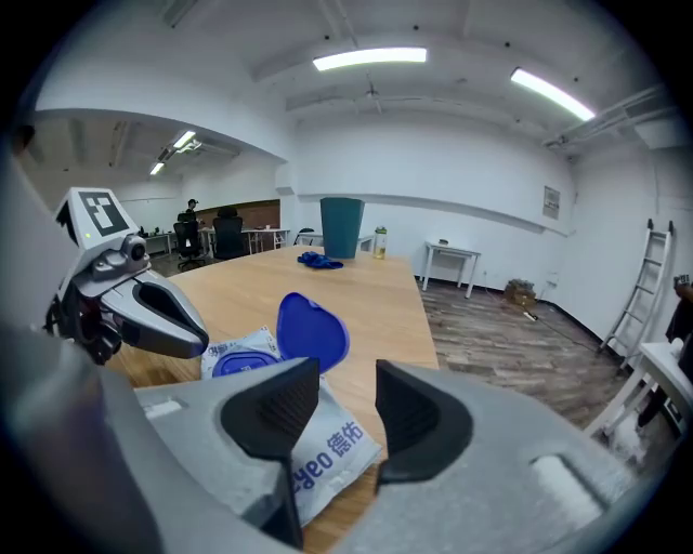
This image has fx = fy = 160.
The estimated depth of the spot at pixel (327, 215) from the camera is 729 millimetres.
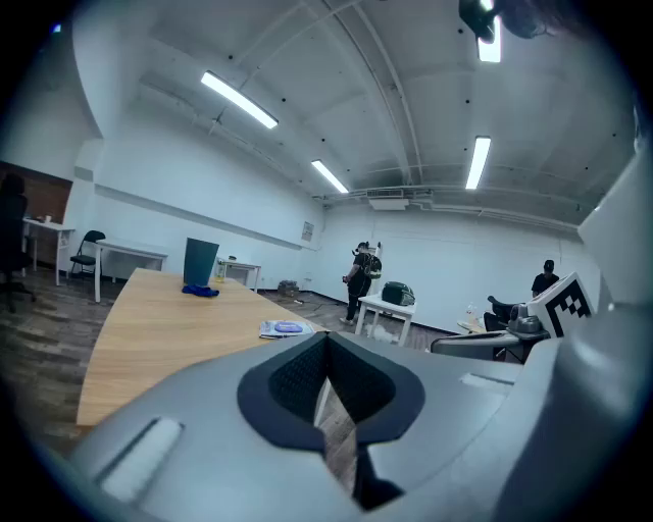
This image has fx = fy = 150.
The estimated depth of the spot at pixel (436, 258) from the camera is 3216 millimetres.
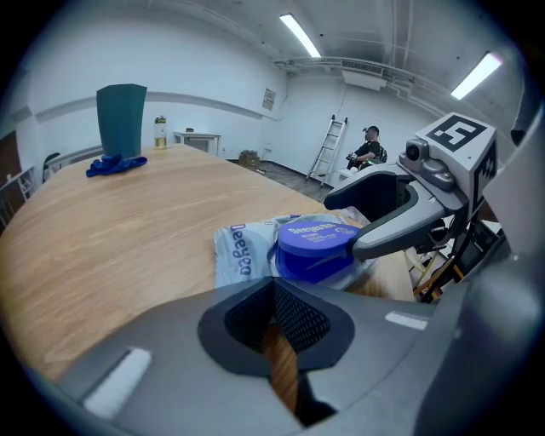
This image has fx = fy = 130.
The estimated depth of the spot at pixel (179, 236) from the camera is 132 millimetres.
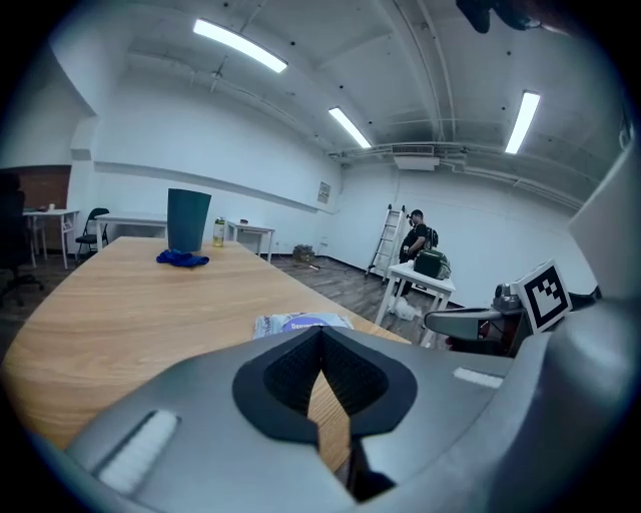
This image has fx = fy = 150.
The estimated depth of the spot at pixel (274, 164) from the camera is 2881 millimetres.
